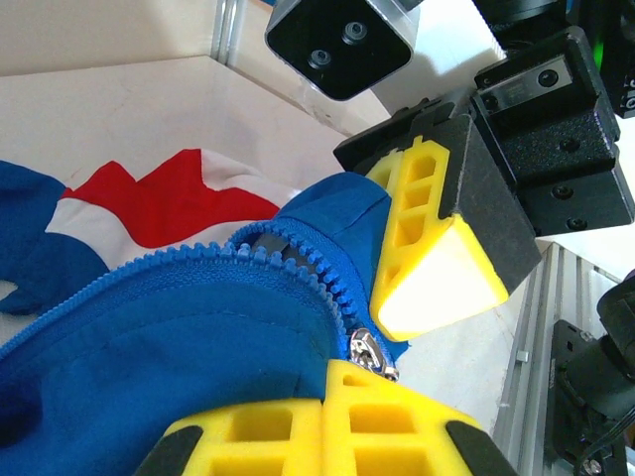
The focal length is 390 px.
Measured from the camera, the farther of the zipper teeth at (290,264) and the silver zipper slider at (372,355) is the silver zipper slider.
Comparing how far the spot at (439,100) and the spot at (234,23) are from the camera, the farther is the spot at (234,23).
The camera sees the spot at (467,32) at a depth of 5.6 inches.
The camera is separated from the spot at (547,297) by 20.6 inches.
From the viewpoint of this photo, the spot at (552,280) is 22.0 inches away.
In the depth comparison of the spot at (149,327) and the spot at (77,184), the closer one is the spot at (149,327).
